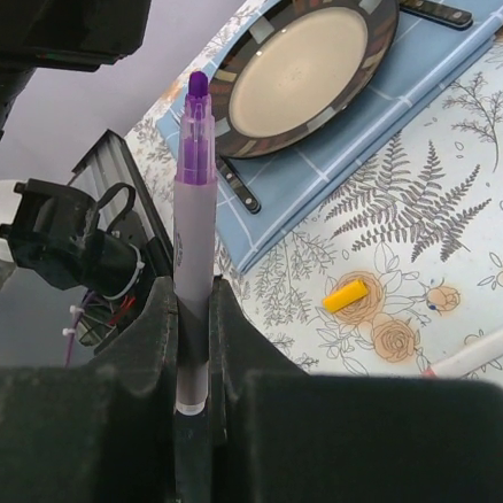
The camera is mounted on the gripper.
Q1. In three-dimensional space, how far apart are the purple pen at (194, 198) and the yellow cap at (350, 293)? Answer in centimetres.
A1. It comes to 23.2 centimetres.

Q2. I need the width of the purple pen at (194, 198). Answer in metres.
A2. My estimate is 0.010 metres.

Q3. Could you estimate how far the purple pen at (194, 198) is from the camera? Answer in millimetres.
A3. Roughly 111 millimetres.

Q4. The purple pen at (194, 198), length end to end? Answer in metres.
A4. That's around 0.091 metres.

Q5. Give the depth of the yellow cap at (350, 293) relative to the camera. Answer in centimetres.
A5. 31.1 centimetres, roughly.

